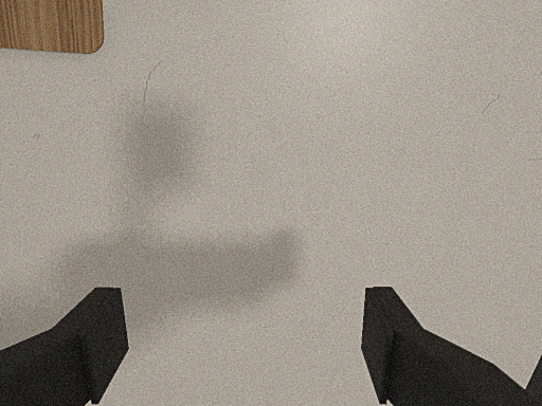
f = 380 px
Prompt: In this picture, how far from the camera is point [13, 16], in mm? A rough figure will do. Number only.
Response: 183

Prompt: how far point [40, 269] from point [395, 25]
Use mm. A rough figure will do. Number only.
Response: 241

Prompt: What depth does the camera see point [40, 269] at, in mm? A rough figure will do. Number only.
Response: 227

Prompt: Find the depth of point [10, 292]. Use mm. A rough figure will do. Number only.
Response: 231

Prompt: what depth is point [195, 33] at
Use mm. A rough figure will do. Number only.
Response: 191

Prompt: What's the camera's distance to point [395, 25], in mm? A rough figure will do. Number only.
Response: 192

